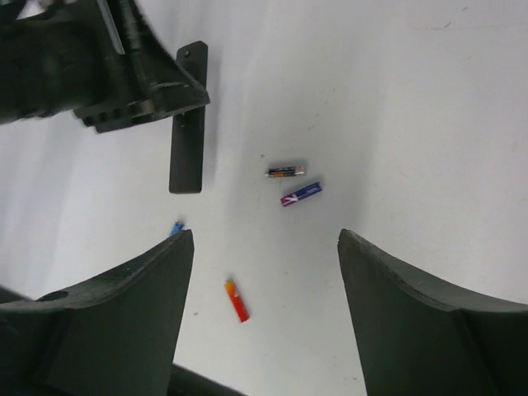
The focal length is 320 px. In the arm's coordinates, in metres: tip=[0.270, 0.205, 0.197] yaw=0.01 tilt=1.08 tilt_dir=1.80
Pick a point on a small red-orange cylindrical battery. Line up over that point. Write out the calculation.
Small red-orange cylindrical battery: at (229, 285)
Where the gripper would land: (339, 243)
Gap right in the picture ≈ -0.115 m
Gap up in the picture ≈ -0.043 m
Picture right, in the arm's axes = (cos(yaw), sin(yaw)) = (cos(0.01), sin(0.01)) = (1.000, 0.010)
Picture up, in the arm's axes = (-sin(yaw), cos(yaw)) = (-0.010, 1.000)
Move = gap right × picture right + gap up × picture up = -0.115 × (1.000, 0.010) + (-0.043) × (-0.010, 1.000) = (-0.115, -0.044) m
Target = tip + move = (0.270, 0.205) + (-0.115, -0.044) = (0.155, 0.161) m
Distance to move = √((-0.115)² + (-0.044)²) = 0.123 m
Lined up before moving (within 0.02 m)? 0.123 ≥ 0.02, so no
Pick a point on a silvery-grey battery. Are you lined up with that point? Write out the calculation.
Silvery-grey battery: at (289, 171)
Where the gripper would land: (339, 243)
Gap right in the picture ≈ -0.046 m
Gap up in the picture ≈ 0.073 m
Picture right, in the arm's axes = (cos(yaw), sin(yaw)) = (cos(0.01), sin(0.01)) = (1.000, 0.010)
Picture up, in the arm's axes = (-sin(yaw), cos(yaw)) = (-0.010, 1.000)
Move = gap right × picture right + gap up × picture up = -0.046 × (1.000, 0.010) + 0.073 × (-0.010, 1.000) = (-0.047, 0.073) m
Target = tip + move = (0.270, 0.205) + (-0.047, 0.073) = (0.223, 0.278) m
Distance to move = √((-0.047)² + 0.073²) = 0.087 m
Lined up (within 0.02 m)? 0.087 ≥ 0.02, so no
